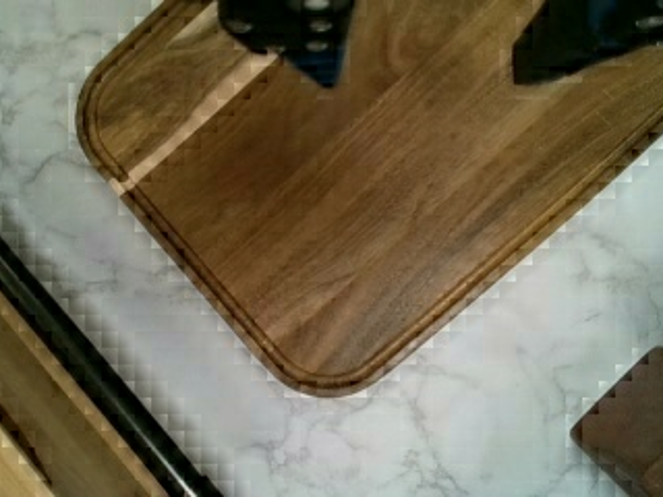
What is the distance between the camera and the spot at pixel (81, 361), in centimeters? 38.0 cm
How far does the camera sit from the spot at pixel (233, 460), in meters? 0.462 m
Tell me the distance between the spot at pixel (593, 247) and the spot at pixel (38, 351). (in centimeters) 40.0 cm
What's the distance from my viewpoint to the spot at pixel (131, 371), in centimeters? 47.0 cm
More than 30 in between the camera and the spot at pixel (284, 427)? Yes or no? No
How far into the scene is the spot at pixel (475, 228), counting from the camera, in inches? 17.7 in
